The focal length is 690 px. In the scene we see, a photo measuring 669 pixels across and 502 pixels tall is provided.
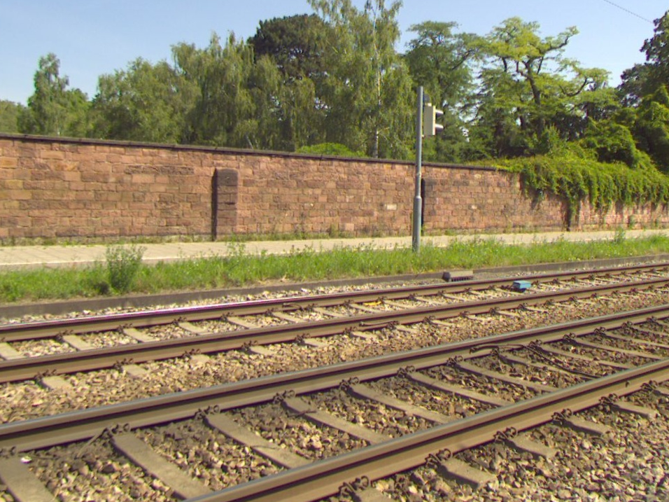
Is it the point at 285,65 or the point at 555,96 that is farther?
the point at 285,65

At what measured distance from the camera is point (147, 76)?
62.8 m

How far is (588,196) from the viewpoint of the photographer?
1023 inches

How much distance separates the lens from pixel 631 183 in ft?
91.3

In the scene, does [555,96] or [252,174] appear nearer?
[252,174]

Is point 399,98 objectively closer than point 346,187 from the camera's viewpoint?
No

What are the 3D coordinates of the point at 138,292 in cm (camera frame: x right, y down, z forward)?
(-245, 49, 871)

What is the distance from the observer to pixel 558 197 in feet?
81.3

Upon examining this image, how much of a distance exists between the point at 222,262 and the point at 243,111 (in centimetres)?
3888

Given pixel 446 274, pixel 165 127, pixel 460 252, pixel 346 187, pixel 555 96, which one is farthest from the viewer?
pixel 165 127

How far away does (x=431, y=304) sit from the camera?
8.54 m

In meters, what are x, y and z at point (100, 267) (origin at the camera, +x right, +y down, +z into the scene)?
(-3.09, 0.21, 9.22)

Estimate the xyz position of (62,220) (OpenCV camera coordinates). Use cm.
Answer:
(-537, -59, 1373)

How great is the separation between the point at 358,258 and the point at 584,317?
12.8ft

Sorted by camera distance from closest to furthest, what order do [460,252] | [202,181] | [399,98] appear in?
[460,252], [202,181], [399,98]

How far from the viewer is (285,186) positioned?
1710 cm

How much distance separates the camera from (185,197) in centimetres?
1539

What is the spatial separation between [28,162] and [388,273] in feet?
23.8

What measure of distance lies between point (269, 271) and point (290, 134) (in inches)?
1453

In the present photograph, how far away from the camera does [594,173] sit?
25376 millimetres

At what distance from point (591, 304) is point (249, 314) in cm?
499

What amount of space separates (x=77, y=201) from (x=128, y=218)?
44.0 inches

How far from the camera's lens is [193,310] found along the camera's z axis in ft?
26.8
